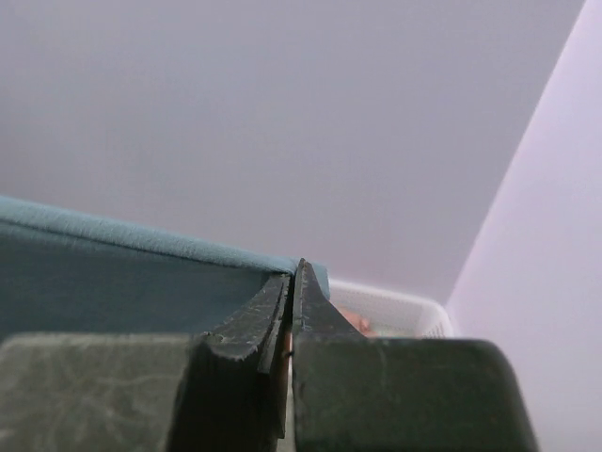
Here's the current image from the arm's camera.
Q: Would you say the point at [144, 83] or the point at [566, 192] is farther from the camera?
A: The point at [144, 83] is deeper.
Q: the depth at the point at [38, 422]?
A: 29 mm.
Q: Where along the depth axis is the point at [531, 88], counting from the camera?
A: Roughly 613 mm.
Q: How far away does the point at [280, 21] sit from the point where this was shot?
A: Depth: 603 mm.
